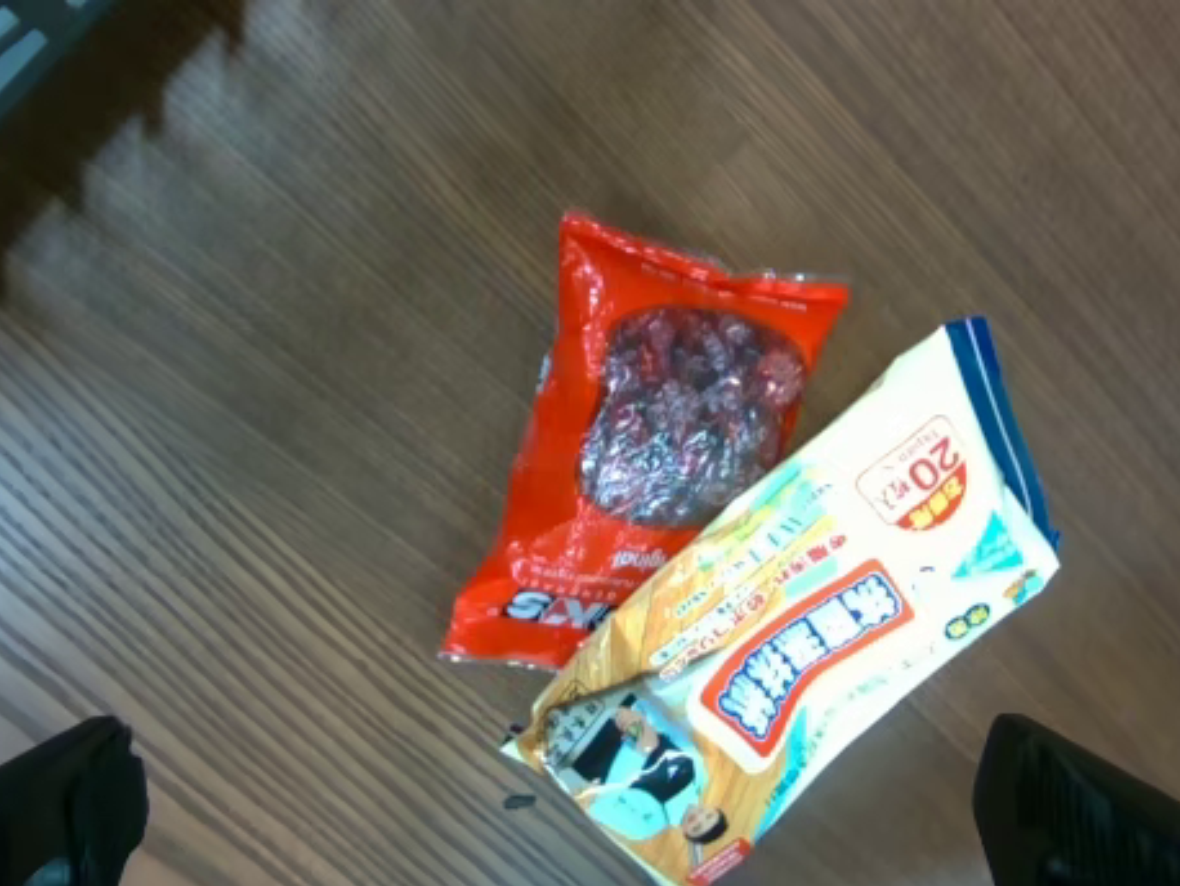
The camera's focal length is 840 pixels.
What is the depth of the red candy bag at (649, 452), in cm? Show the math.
Actual span: about 12.7 cm
Opposite edges: (603, 617), (704, 260)
Span in pixels = sqrt((704 - 603)^2 + (617 - 260)^2) = 371 px
Distance from the camera = focal length * actual span / span in pixels = 840 * 12.7 / 371 = 28.8 cm
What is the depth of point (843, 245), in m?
0.32
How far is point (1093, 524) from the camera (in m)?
0.36
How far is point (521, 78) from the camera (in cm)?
28.3
